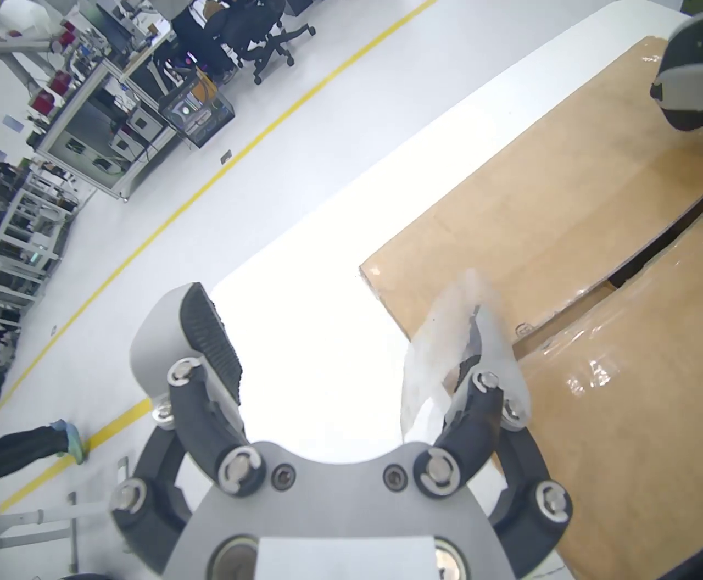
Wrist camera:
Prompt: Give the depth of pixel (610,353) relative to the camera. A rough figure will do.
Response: 0.13 metres.

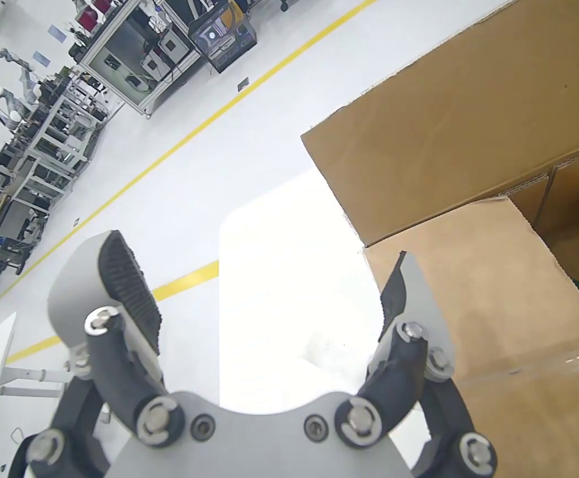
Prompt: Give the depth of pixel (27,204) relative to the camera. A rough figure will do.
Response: 3.88 metres.

